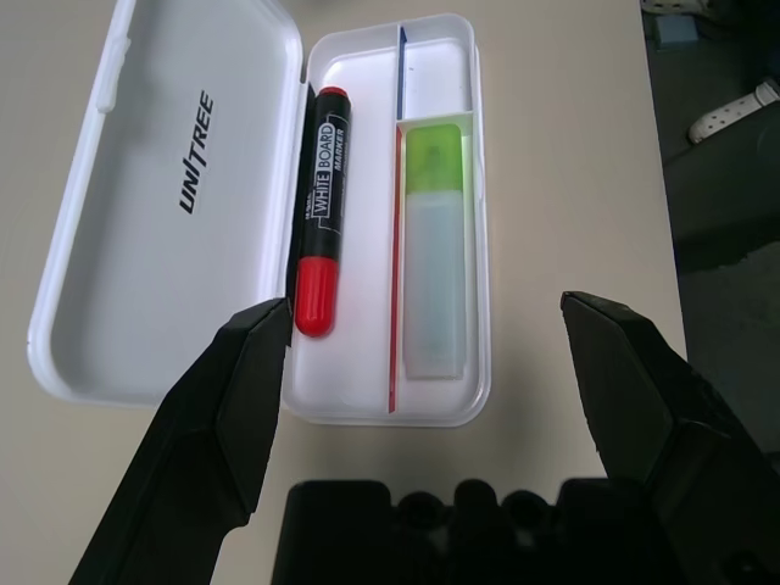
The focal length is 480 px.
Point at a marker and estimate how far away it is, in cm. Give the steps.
Position in the image: (321, 249)
Edges: (306, 210), (343, 213)
Apparent size = sqrt((343 - 306)**2 + (213 - 210)**2) = 37 px
Actual size ~ 1.6 cm
Depth = focal length * actual size / apparent size = 480 * 1.6 / 37 = 20.8 cm
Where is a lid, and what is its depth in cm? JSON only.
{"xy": [172, 243], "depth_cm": 17.2}
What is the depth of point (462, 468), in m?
0.180
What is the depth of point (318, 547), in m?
0.062
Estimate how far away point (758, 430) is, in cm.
78.2
